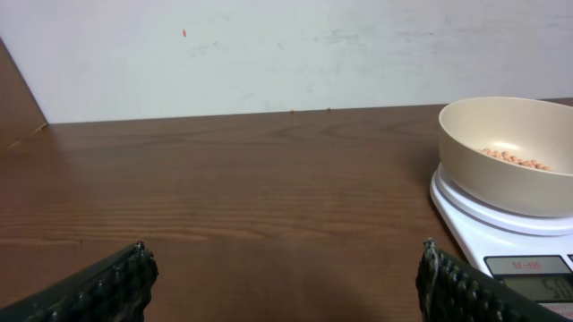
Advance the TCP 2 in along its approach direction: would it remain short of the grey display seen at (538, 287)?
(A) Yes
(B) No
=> (A) Yes
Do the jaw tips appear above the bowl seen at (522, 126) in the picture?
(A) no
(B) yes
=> (A) no
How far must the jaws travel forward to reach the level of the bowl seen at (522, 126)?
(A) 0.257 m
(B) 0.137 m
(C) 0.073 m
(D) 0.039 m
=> (A) 0.257 m
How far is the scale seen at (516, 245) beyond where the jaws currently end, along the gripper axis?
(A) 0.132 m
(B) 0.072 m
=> (A) 0.132 m
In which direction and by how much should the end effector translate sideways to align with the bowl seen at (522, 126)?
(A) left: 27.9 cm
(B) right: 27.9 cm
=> (B) right: 27.9 cm
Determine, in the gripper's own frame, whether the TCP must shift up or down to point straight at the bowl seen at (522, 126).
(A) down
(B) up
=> (A) down
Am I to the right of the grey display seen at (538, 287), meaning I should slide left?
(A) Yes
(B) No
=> (B) No
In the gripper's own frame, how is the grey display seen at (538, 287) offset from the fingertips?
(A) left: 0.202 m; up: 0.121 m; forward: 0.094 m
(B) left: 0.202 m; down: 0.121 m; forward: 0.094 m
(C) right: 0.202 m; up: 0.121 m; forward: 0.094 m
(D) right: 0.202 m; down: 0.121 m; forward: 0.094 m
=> (D) right: 0.202 m; down: 0.121 m; forward: 0.094 m
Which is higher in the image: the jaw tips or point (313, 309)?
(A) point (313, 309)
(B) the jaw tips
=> (B) the jaw tips
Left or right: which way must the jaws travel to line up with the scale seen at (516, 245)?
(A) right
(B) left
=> (A) right
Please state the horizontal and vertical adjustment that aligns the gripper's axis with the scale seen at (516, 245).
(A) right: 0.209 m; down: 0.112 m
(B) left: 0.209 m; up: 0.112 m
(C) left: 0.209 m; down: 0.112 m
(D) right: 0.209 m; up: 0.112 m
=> (A) right: 0.209 m; down: 0.112 m
